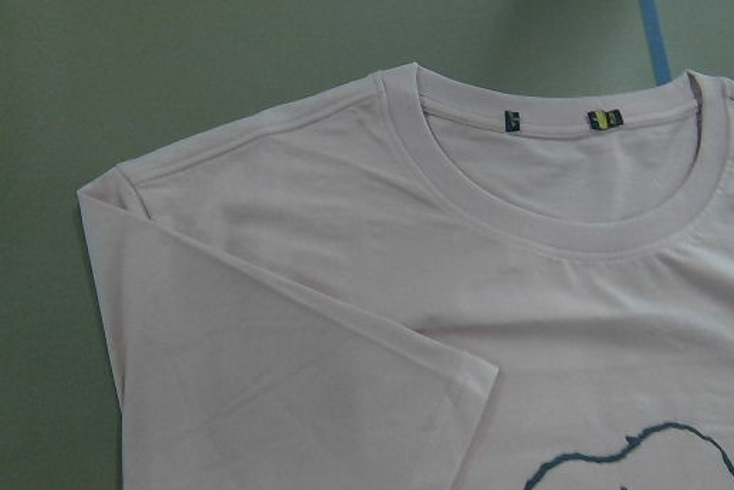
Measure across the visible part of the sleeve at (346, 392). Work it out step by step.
Physical span ≈ 15.9 cm
Endpoints: (116, 394), (488, 392)
Apparent span = √((488 − 116)² + (394 − 392)²) = 372 px
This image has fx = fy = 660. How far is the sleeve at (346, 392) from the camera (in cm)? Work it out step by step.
Depth = focal length × physical span ÷ apparent span = 660 × 15.9 ÷ 372 = 28.2 cm
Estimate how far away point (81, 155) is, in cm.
30.8
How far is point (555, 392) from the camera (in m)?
0.306
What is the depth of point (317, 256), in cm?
30.9
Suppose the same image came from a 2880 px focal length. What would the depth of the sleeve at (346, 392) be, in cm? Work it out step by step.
Depth = focal length × physical span ÷ apparent span = 2880 × 15.9 ÷ 372 = 123.1 cm
